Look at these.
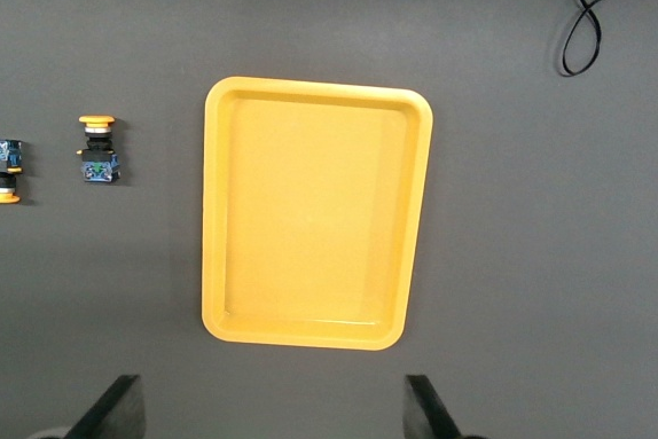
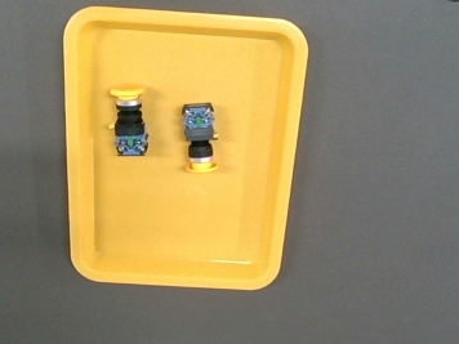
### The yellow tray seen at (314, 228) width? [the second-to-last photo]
About 26.8 cm across.

